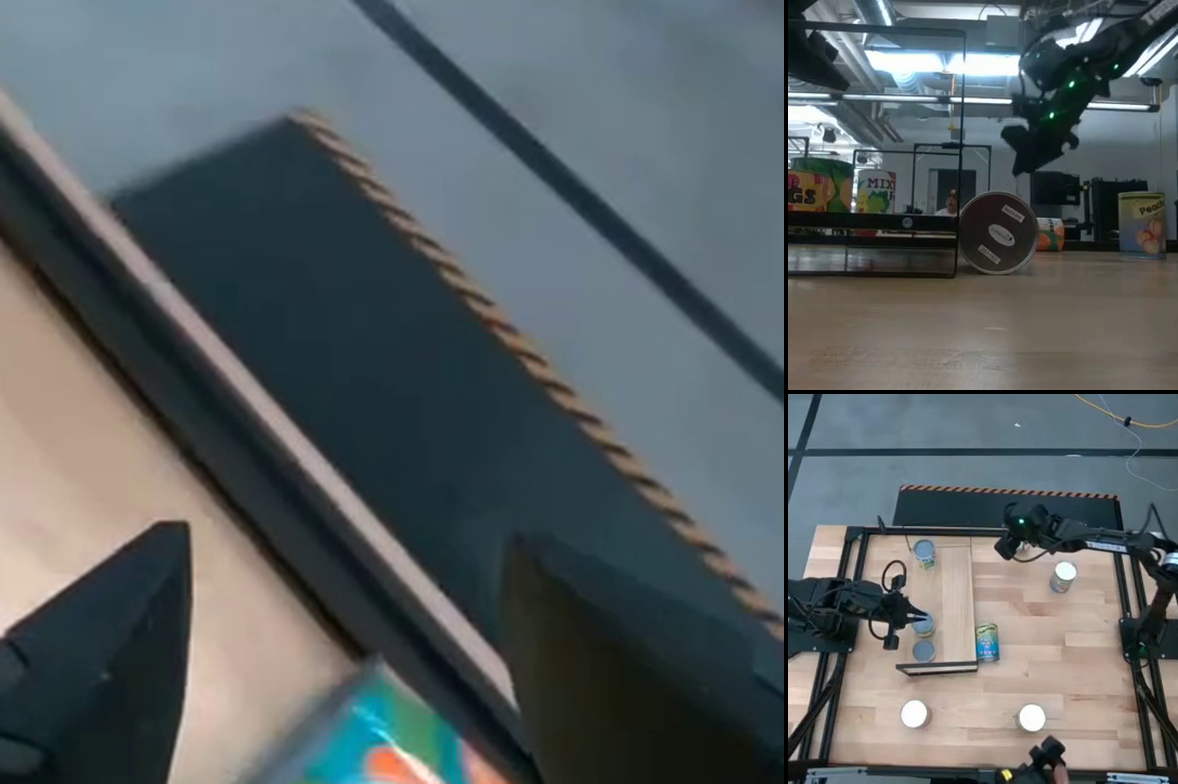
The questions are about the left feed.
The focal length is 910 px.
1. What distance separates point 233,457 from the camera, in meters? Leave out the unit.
0.25
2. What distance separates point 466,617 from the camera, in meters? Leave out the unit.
0.26
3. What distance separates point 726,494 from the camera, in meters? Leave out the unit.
1.53
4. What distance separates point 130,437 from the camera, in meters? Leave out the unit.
0.26
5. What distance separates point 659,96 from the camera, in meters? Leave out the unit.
2.03
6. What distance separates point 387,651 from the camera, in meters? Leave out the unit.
0.24
